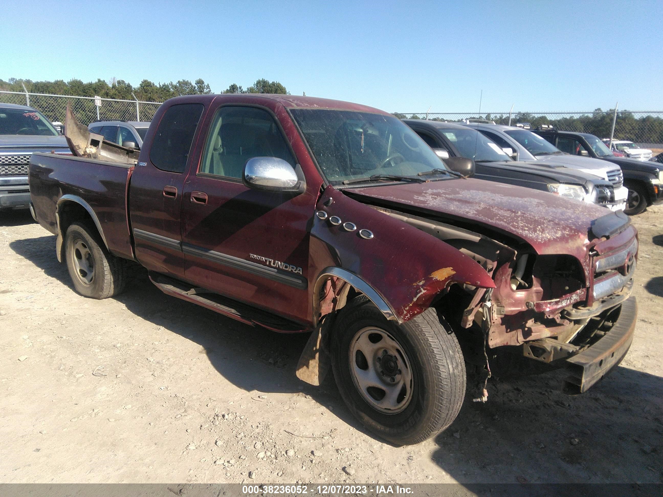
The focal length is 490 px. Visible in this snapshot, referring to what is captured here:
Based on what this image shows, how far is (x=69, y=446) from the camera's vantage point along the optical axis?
9.55 ft

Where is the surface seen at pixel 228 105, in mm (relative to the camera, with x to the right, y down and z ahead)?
(-813, -1127, 3828)

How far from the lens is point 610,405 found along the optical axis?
11.2 feet

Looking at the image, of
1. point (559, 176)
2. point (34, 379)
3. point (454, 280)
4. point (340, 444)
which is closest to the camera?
point (454, 280)

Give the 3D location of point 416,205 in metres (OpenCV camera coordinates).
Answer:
(0.50, -0.25, 2.87)

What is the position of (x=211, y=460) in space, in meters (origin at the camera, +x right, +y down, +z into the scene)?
(-0.70, 1.23, 2.81)

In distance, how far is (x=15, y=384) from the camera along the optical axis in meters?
3.57

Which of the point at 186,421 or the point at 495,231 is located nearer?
the point at 495,231

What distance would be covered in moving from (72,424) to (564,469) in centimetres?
302

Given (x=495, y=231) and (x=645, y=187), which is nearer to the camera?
(x=495, y=231)

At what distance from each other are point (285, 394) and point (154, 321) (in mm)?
1891

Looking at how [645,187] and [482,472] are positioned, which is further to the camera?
[645,187]

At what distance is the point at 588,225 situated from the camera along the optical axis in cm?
284

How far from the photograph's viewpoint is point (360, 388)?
305 cm

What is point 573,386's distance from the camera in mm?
2666

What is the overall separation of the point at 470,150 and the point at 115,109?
14593mm

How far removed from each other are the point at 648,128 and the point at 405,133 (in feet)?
50.9

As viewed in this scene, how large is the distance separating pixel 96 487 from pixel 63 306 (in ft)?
9.68

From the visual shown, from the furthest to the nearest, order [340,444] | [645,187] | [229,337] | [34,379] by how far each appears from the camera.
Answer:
[645,187] > [229,337] > [34,379] > [340,444]

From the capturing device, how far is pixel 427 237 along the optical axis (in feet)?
8.57

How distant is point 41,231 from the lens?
827 cm

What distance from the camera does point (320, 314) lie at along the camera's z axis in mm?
3166

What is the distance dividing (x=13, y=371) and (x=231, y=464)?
2.13 m
